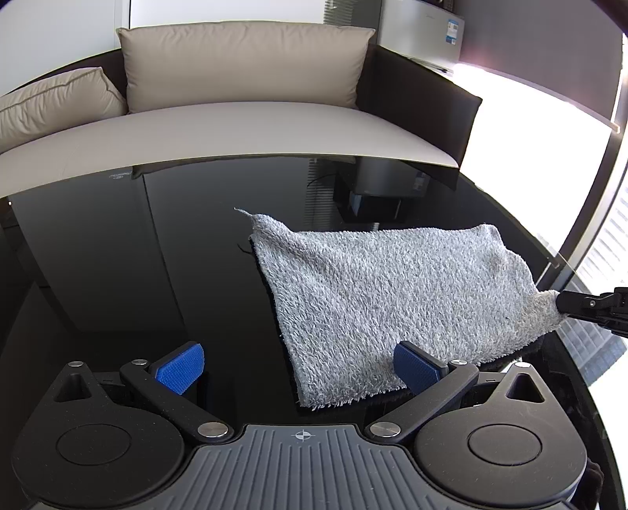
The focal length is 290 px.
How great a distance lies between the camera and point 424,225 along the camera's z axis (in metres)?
0.294

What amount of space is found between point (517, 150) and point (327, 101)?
0.872 m

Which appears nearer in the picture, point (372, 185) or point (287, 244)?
point (287, 244)

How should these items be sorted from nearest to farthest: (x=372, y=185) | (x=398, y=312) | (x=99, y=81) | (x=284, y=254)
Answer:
(x=398, y=312), (x=284, y=254), (x=372, y=185), (x=99, y=81)

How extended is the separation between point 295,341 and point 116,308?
13.4 cm

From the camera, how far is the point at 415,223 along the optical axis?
0.971ft

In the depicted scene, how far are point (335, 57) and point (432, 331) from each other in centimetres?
108.9

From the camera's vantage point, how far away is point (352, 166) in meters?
0.397

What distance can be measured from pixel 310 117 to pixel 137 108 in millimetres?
694

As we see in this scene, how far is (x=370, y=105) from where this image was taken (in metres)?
1.083

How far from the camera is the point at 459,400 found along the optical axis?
7.6 cm

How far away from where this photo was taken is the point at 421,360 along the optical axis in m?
0.111

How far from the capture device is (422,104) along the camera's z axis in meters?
0.782

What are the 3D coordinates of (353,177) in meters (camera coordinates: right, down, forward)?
(0.069, -0.125, 0.365)

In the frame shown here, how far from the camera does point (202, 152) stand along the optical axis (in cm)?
49.3

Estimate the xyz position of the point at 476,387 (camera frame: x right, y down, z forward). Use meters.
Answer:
(0.060, 0.039, 0.082)

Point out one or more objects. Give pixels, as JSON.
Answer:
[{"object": "glossy black glass table", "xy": [118, 275]}]

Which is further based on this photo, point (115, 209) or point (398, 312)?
point (115, 209)
